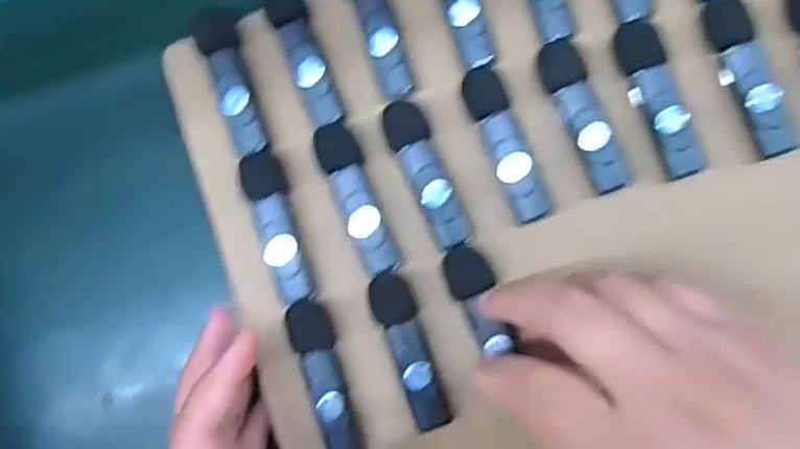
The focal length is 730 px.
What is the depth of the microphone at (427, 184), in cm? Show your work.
Edge pixels: (394, 101), (457, 246)
True span across the view ≈ 6.4 cm
Span in pixels = sqrt((457 - 394)^2 + (246 - 101)^2) = 158 px
Distance from the camera = focal length * true span / span in pixels = 730 * 6.4 / 158 = 29.6 cm
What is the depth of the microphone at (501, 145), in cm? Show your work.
Edge pixels: (473, 68), (537, 219)
True span across the view ≈ 6.5 cm
Span in pixels = sqrt((537 - 473)^2 + (219 - 68)^2) = 164 px
Distance from the camera = focal length * true span / span in pixels = 730 * 6.5 / 164 = 28.9 cm
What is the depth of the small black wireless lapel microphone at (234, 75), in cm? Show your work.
Edge pixels: (212, 10), (250, 155)
True span across the view ≈ 6.3 cm
Span in pixels = sqrt((250 - 212)^2 + (155 - 10)^2) = 150 px
Distance from the camera = focal length * true span / span in pixels = 730 * 6.3 / 150 = 30.7 cm
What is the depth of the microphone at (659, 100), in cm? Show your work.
Edge pixels: (624, 23), (688, 175)
True span across the view ≈ 6.5 cm
Span in pixels = sqrt((688 - 624)^2 + (175 - 23)^2) = 165 px
Distance from the camera = focal length * true span / span in pixels = 730 * 6.5 / 165 = 28.8 cm
